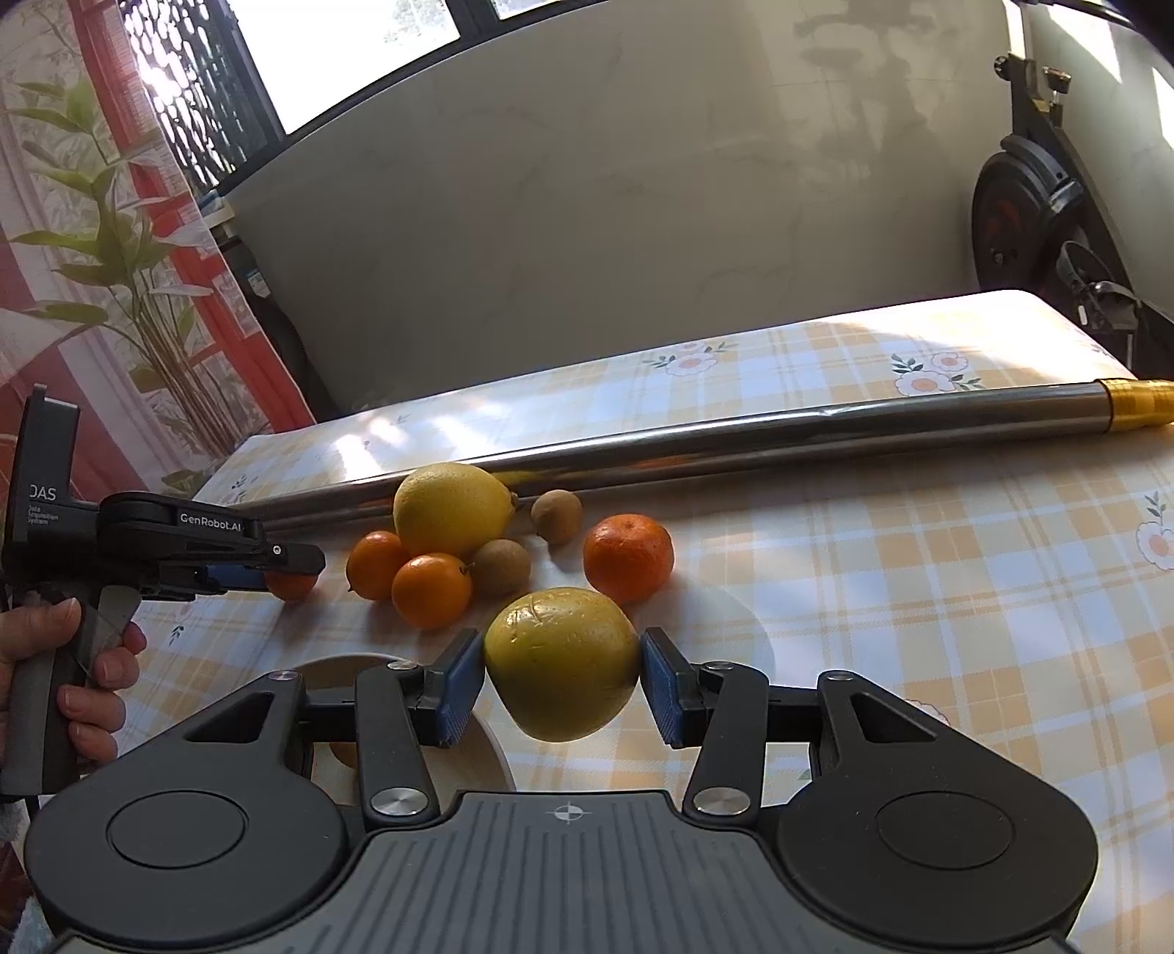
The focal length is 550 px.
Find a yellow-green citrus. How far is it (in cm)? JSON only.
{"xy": [562, 665], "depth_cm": 12.2}
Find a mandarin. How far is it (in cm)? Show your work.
Location: (629, 558)
Endpoints: (599, 521), (657, 593)
Apparent size = √((657 - 599)² + (593 - 521)²) = 92 px
True size ≈ 3.9 cm
Depth = focal length · true size / apparent size = 550 · 3.9 / 92 = 23.3 cm
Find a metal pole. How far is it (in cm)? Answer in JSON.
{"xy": [734, 441], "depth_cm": 26.4}
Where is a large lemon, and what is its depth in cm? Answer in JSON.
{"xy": [452, 507], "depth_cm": 26.7}
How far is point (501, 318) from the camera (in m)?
1.467
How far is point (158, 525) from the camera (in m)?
0.187
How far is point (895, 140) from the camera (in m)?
0.884
